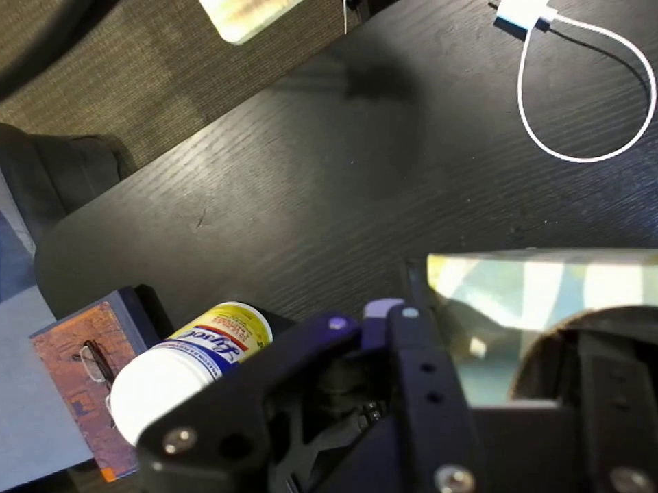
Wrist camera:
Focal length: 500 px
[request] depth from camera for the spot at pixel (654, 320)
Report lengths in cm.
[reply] Depth: 11.5 cm.
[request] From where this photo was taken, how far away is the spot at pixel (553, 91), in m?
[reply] Somewhere near 0.576 m.
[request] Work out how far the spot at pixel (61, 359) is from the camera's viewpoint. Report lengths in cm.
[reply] It's roughly 69.9 cm from the lens.
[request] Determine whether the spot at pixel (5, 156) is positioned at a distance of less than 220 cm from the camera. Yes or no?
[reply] Yes.
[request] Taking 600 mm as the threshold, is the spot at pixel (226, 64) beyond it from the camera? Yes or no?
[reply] Yes.
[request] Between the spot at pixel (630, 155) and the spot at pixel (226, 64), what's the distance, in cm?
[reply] My estimate is 109.9 cm.
